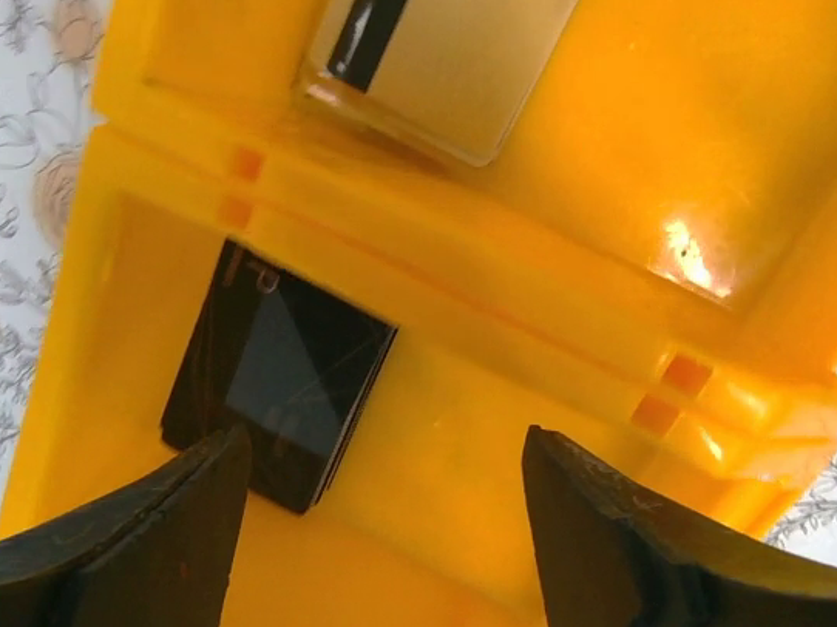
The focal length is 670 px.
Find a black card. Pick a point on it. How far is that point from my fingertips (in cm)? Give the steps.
Where the fingertips would meet: pixel (390, 446), depth ~ 14.9 cm
Black card: pixel (284, 354), depth ~ 19.6 cm
Ahead = object depth - fingertip depth = 19.6 - 14.9 = 4.7 cm
Right of the fingertips ~ -3.2 cm
Down from the fingertips ~ -2.1 cm
Total distance = sqrt(ahead**2 + right**2 + down**2) = sqrt(4.7**2 + (-3.2)**2 + (-2.1)**2) = 6.1 cm
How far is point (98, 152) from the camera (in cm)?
13.0
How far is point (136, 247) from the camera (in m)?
0.147
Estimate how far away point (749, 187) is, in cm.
17.3
